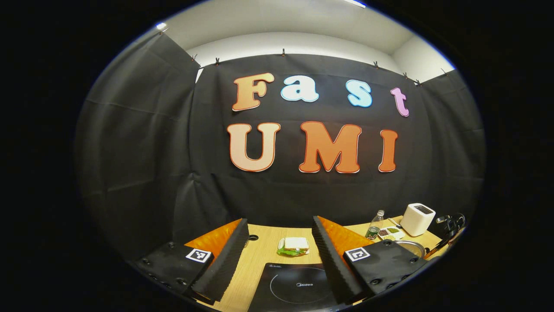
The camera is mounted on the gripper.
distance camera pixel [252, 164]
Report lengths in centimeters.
70.3
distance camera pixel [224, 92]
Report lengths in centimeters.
73.5
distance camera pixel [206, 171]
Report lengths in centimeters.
74.4
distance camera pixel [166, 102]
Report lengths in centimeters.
52.1
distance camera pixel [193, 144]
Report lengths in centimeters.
74.7
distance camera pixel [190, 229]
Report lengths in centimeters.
57.5
